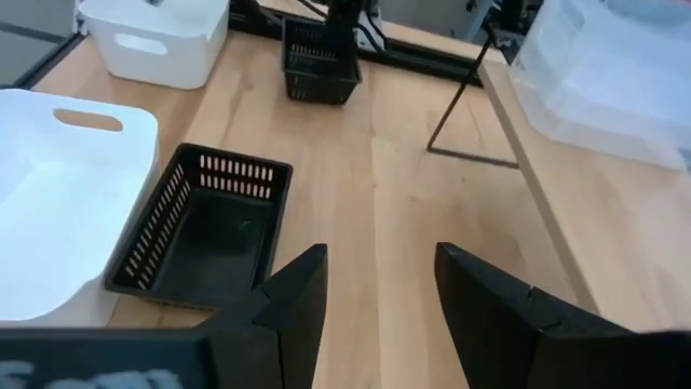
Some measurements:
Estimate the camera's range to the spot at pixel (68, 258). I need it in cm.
29.5
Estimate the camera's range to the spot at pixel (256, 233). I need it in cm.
35.3
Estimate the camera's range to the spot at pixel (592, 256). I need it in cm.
23.8
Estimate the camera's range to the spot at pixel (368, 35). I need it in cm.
61.9
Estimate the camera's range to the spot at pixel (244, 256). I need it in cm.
33.5
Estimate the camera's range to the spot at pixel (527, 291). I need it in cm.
7.3
